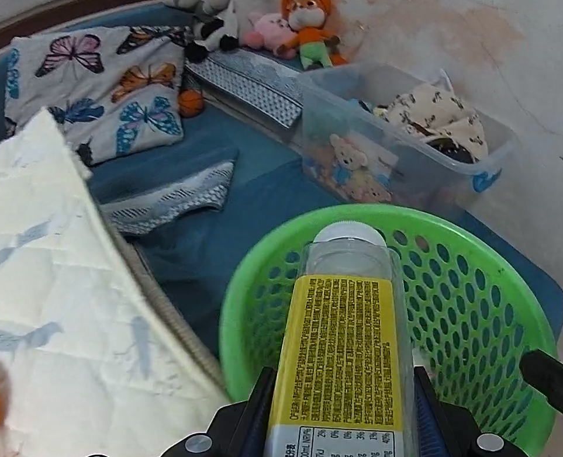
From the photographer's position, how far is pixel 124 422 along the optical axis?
183 mm

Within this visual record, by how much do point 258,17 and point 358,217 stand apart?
37.83 inches

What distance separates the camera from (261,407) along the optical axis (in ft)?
0.304

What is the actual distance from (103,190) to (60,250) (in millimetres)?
615

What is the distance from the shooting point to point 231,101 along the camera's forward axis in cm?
107.7

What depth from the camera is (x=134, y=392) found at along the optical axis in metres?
0.198

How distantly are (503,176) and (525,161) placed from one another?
0.075m

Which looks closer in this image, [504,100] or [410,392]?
[410,392]

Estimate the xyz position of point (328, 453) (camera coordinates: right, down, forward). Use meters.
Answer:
(0.010, 0.055, 0.076)

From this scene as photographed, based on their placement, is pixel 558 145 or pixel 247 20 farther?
pixel 247 20

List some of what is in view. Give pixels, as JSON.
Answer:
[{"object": "pale quilt", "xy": [20, 309]}, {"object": "clear bottle", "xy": [342, 385]}]

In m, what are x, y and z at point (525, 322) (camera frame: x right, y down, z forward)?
(0.215, 0.078, 0.258)

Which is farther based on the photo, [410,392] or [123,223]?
[123,223]

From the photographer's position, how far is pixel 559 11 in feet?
1.561

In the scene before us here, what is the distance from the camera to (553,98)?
0.575 m

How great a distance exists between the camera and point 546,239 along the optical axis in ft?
2.287

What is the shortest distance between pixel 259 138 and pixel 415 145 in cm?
54.4

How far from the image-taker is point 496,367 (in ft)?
0.915
